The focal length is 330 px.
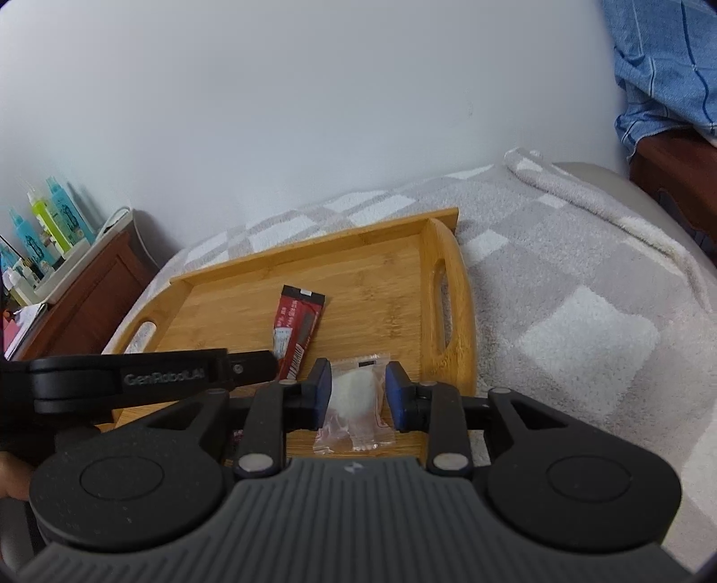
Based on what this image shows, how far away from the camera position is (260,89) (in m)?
0.45

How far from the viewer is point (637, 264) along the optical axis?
0.21 m

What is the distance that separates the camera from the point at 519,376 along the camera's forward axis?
0.596 feet

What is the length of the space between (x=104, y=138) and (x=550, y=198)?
812 mm

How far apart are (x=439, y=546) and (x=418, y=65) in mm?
509

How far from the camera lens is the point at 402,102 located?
0.44 m

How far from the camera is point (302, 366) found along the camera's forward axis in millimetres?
237

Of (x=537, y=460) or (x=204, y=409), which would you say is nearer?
(x=537, y=460)

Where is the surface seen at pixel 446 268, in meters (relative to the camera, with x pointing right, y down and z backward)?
(0.063, -0.011, -0.227)

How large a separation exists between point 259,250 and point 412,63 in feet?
1.14

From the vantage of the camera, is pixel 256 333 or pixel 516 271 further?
pixel 256 333

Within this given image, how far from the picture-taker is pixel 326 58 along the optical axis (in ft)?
1.34

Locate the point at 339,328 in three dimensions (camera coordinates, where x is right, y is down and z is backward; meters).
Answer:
(-0.012, 0.034, -0.259)

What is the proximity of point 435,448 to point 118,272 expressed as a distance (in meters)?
0.70

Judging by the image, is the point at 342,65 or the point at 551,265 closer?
the point at 551,265

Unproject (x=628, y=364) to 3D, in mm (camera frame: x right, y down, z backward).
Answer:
(172, 50, -154)

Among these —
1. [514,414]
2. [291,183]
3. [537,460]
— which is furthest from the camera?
[291,183]

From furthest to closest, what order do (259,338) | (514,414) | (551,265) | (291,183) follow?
1. (291,183)
2. (259,338)
3. (551,265)
4. (514,414)

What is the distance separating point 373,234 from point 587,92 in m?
0.42

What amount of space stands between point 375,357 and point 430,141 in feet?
1.28

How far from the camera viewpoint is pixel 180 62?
16.32 inches

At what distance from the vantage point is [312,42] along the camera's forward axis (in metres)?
0.39

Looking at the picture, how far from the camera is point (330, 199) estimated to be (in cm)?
54.6
